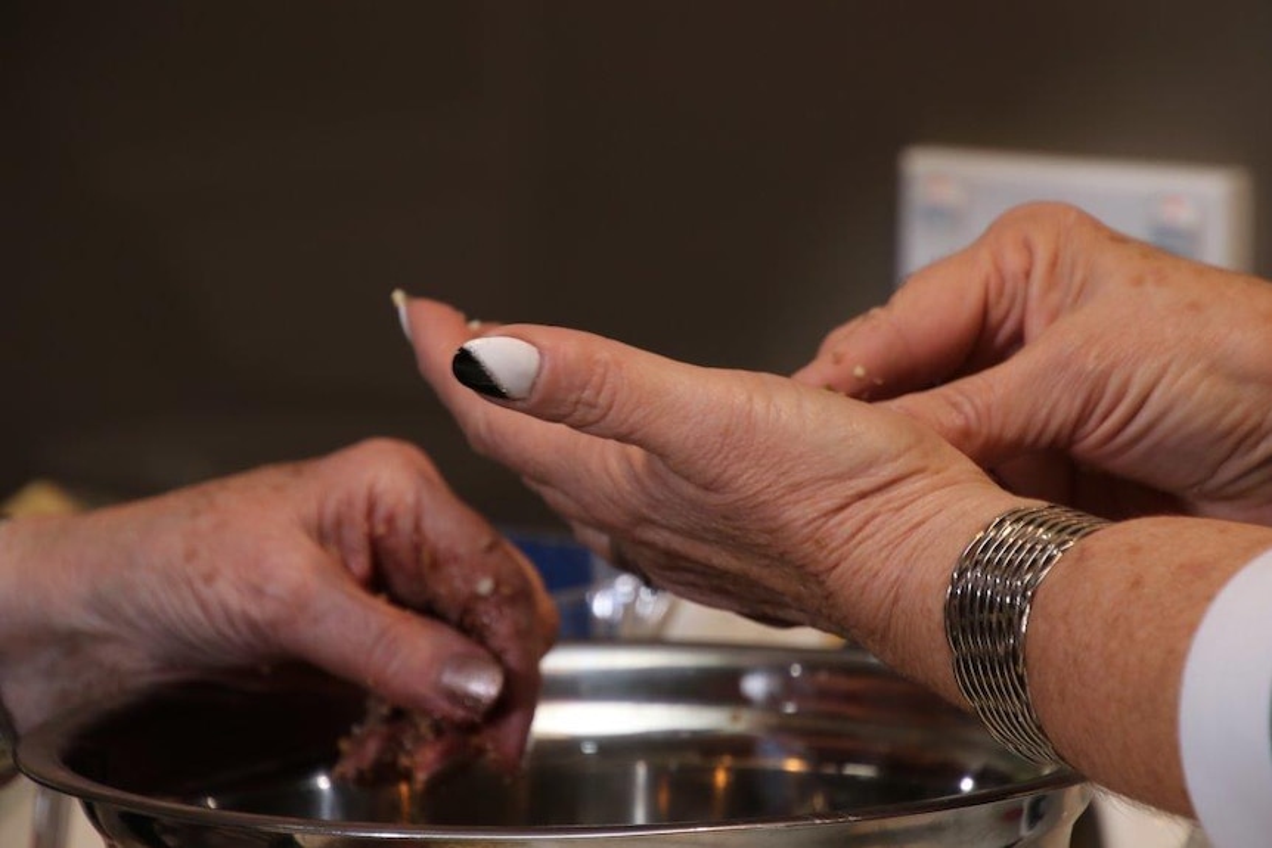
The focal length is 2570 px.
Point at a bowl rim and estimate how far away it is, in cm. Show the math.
Pixel: (111, 797)
Endpoints: (37, 782), (1077, 774)
Span in the image = sqrt((1077 - 37)^2 + (782 - 774)^2) = 1040 px
True span: about 22.9 cm
Distance = focal length * true span / span in the image = 2570 * 22.9 / 1040 = 56.6 cm
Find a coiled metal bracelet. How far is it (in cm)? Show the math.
Pixel: (1007, 617)
Endpoints: (995, 738), (1021, 508)
Span in the image = sqrt((1021 - 995)^2 + (738 - 508)^2) = 231 px
True span: about 4.9 cm
Distance = focal length * true span / span in the image = 2570 * 4.9 / 231 = 54.5 cm
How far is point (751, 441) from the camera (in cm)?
56.7
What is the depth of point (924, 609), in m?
0.567
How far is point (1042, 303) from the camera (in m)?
0.703
